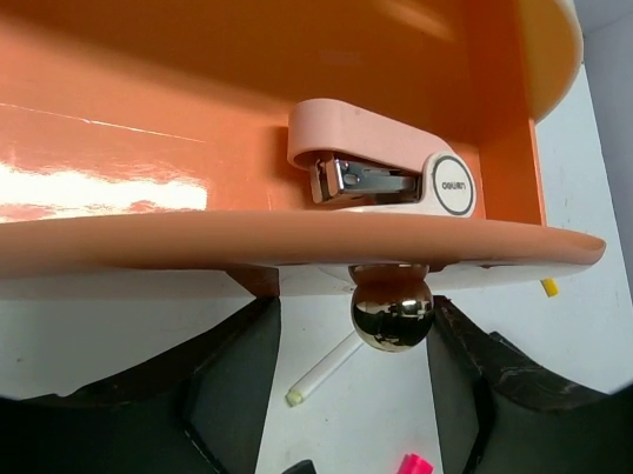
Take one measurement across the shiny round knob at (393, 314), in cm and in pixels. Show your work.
Actual size: about 2.2 cm
Edges: (352, 319), (433, 311)
Apparent size = sqrt((433 - 352)^2 + (319 - 311)^2) = 81 px
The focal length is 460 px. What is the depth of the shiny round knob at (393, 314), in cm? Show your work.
Distance = focal length * actual size / apparent size = 460 * 2.2 / 81 = 12.5 cm
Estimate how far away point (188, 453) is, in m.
0.07
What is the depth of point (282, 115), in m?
0.16
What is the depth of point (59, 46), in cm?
12.9
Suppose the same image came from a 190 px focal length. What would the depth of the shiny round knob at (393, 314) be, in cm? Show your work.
Distance = focal length * actual size / apparent size = 190 * 2.2 / 81 = 5.2 cm
